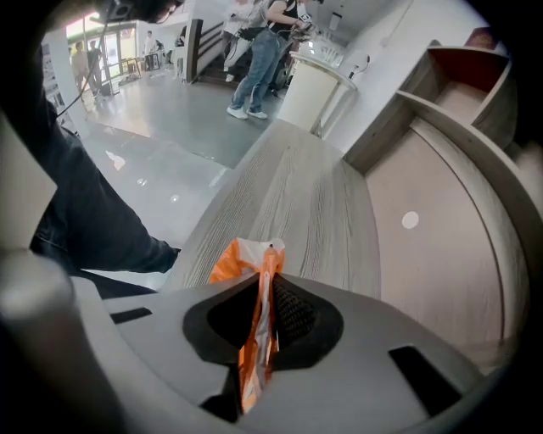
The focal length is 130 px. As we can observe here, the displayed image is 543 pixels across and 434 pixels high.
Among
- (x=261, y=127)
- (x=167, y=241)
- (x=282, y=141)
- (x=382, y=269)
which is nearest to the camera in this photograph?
(x=382, y=269)

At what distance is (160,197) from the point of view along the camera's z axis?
0.702m

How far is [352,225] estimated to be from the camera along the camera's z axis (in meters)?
0.307

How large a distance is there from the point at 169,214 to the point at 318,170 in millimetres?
848

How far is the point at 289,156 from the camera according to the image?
35.9 centimetres

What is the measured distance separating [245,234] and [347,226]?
25.6cm

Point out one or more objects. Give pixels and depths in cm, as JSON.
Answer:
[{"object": "broad wood-grain base board", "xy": [297, 196], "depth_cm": 29.1}]

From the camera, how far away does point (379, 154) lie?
394 millimetres

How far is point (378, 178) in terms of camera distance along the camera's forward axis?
0.393 m

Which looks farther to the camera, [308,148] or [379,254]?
[308,148]

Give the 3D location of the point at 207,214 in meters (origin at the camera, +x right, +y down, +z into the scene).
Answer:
(-0.107, 0.002, 0.212)

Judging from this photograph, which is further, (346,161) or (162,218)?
(162,218)

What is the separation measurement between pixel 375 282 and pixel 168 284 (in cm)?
43.7

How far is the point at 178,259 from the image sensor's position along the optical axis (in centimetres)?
16.5

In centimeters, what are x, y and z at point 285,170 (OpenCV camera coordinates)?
(4.4, -10.9, 32.1)

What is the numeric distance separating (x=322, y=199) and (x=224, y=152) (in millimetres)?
957

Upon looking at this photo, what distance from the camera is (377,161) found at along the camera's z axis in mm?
418

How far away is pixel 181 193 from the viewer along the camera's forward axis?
757 millimetres
